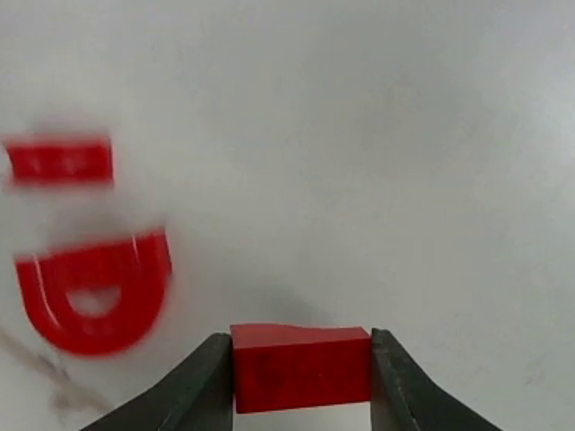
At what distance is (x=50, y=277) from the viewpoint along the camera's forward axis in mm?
211

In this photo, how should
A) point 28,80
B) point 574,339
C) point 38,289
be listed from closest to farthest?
point 574,339 → point 38,289 → point 28,80

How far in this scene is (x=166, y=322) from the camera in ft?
0.722

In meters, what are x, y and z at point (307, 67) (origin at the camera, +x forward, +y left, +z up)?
(0.208, -0.007, 0.048)

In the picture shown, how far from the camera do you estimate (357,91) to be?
20.5cm

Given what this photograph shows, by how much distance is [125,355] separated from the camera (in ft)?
0.734

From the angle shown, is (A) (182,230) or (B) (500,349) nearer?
(B) (500,349)

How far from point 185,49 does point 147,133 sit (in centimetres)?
3.2

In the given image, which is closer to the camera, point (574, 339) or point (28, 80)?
point (574, 339)

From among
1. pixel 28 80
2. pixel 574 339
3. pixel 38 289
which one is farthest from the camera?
pixel 28 80

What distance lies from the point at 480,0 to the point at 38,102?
15.6 cm

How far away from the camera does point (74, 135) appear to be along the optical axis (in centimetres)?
22.8

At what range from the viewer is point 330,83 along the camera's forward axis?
207 mm

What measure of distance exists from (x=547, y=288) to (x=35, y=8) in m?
0.202

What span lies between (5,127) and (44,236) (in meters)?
0.042

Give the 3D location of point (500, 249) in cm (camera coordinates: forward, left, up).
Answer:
(19.4, -6.8, -1.1)

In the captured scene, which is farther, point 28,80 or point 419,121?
point 28,80

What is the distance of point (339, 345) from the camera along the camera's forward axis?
0.450 feet

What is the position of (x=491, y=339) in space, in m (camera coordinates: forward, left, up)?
(0.195, -0.066, -0.040)

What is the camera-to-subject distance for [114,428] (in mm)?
89

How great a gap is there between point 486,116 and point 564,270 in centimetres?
5.5

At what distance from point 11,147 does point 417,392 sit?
0.173 metres

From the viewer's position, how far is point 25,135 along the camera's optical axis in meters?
0.232
